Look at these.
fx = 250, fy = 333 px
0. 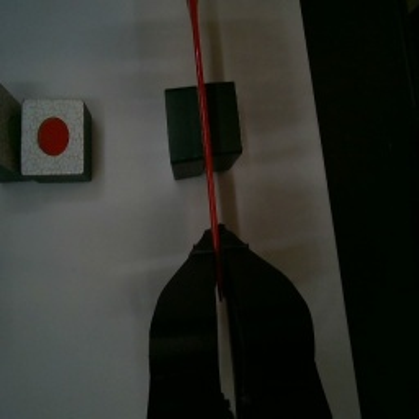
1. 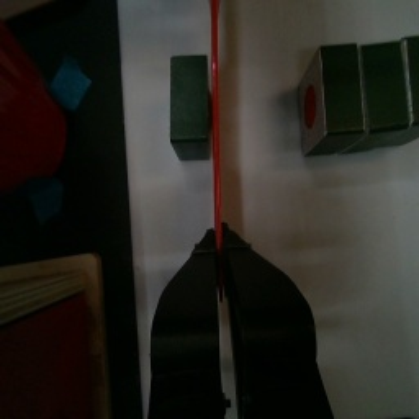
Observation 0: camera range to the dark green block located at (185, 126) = 140 millimeters
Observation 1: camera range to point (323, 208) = 160 millimeters
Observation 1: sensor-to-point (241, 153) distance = 167 millimeters
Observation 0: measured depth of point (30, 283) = 166 millimeters
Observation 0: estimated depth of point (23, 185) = 171 millimeters
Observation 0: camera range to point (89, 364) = 166 millimeters
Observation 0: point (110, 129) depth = 179 millimeters
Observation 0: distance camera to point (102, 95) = 180 millimeters
